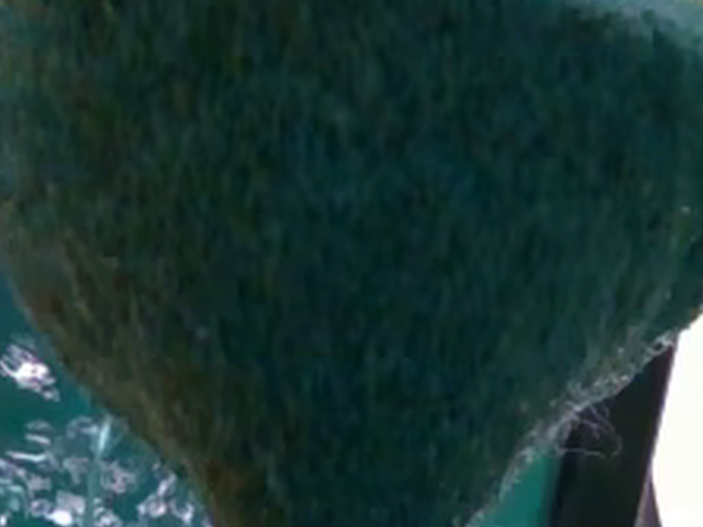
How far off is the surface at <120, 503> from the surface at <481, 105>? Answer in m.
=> roughly 0.203 metres
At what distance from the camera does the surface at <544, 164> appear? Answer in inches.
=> roughly 2.8 inches
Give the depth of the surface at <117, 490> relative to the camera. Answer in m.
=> roughly 0.248 metres
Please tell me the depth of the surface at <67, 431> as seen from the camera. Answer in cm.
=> roughly 24.5 centimetres
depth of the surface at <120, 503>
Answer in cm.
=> roughly 24.8 centimetres
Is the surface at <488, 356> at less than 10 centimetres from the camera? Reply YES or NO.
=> YES
